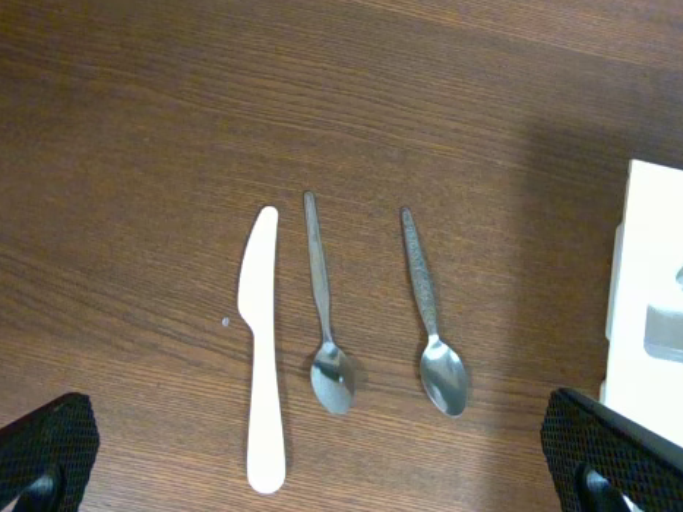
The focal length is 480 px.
Q: how far is the steel spoon located at (443, 373) in front of gripper along the direction its pointing
Reply in plain English.
A: About 162mm.
Q: The gripper tips — how far from the white knife? Reply in plain English.
A: It measures 213mm.
Q: The steel spoon located at (443, 373) sideways from the fingers: how far? Reply in plain English.
A: It's 76mm right.
